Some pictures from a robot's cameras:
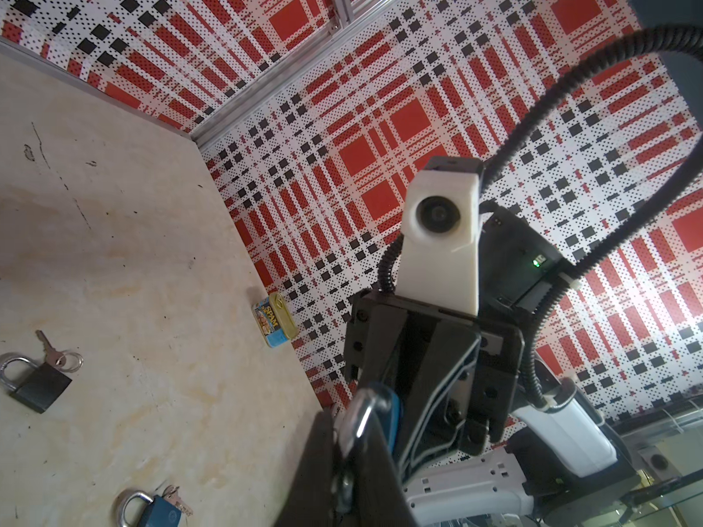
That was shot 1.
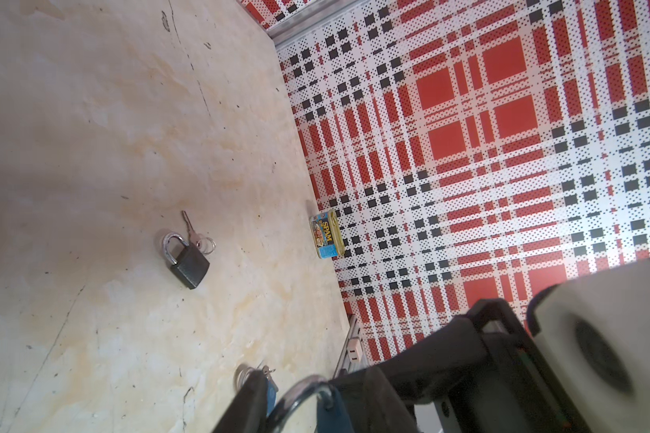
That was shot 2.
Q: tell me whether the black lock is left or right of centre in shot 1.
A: Left
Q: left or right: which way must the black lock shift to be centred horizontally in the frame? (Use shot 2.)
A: Right
